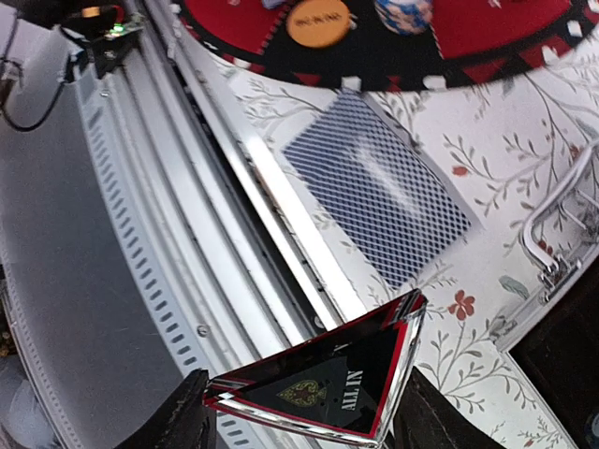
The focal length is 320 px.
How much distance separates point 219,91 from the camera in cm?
24.4

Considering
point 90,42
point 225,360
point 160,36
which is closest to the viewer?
point 225,360

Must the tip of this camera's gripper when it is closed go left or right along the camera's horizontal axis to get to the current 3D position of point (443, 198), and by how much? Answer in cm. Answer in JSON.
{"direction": "right", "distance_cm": 7.8}

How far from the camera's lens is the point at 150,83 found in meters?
0.271

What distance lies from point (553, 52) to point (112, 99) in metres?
0.409

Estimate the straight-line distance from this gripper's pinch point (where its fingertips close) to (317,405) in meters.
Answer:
0.011

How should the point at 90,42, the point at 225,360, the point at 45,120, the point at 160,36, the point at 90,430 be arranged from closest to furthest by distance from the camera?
1. the point at 225,360
2. the point at 160,36
3. the point at 90,42
4. the point at 90,430
5. the point at 45,120

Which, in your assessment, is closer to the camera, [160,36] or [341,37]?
[341,37]

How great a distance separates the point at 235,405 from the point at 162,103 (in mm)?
272

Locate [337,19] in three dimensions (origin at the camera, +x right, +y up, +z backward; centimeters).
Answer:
(2.7, 15.1, -20.4)

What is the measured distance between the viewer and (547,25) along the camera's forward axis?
0.154 meters

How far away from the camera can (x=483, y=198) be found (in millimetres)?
178

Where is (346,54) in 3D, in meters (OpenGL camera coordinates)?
(0.033, 0.120, -0.205)

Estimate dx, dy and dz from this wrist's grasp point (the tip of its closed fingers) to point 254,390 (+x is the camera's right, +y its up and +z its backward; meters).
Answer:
(-0.014, 0.006, 0.014)

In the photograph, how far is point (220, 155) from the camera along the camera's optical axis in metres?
0.245

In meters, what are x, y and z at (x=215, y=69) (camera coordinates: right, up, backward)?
(-0.073, 0.130, -0.245)

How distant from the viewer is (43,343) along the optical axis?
1.166 ft

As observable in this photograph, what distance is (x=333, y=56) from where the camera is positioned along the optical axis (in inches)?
8.20

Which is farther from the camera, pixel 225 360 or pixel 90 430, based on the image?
pixel 90 430

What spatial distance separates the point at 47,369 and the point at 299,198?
0.492m

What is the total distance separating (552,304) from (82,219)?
0.424m

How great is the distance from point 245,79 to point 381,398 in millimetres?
235

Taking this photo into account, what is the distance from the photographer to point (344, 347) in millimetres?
76

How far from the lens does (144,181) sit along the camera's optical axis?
0.268 meters

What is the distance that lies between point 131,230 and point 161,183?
57mm

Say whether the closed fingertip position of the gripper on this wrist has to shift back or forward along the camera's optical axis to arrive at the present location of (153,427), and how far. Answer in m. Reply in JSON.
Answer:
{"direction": "back", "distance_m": 0.034}
